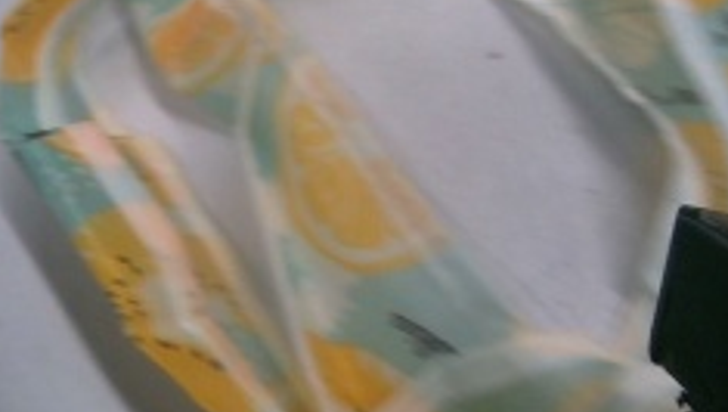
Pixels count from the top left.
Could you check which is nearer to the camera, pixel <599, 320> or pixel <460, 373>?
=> Pixel <460, 373>
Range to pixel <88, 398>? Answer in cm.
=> 13.4 centimetres
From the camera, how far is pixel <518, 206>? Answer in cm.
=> 16.2 centimetres
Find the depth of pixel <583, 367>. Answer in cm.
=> 12.4 centimetres
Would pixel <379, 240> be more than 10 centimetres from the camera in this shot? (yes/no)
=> Yes
